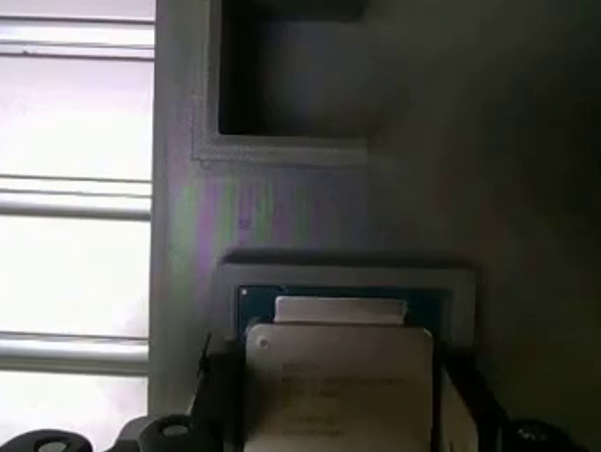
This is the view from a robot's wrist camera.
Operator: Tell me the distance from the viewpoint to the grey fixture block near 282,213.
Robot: Estimated at 16.7 cm.
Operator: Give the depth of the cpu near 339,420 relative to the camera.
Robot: Somewhere near 16.1 cm.
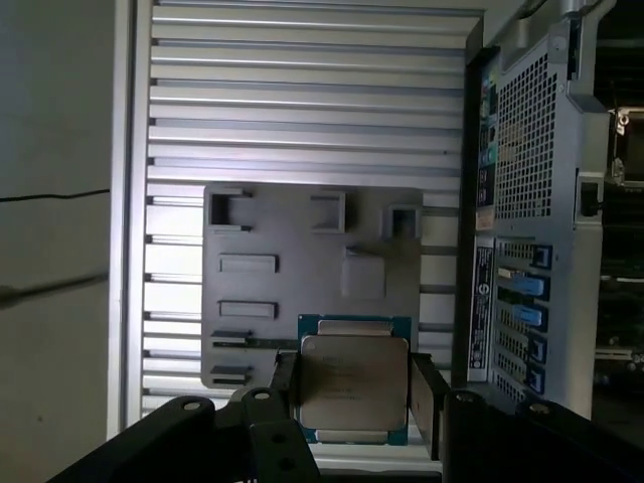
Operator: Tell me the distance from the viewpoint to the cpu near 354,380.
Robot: Estimated at 15.7 cm.
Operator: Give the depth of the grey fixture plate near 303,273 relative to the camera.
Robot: Somewhere near 39.7 cm.
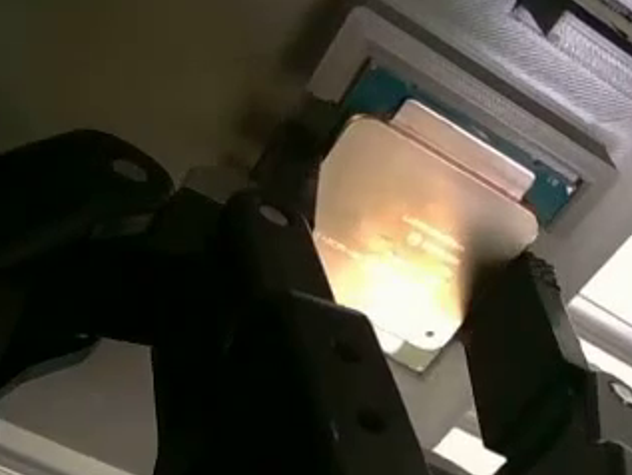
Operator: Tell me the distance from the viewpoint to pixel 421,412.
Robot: Estimated at 18.5 cm.
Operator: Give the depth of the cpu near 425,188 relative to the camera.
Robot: Somewhere near 14.1 cm.
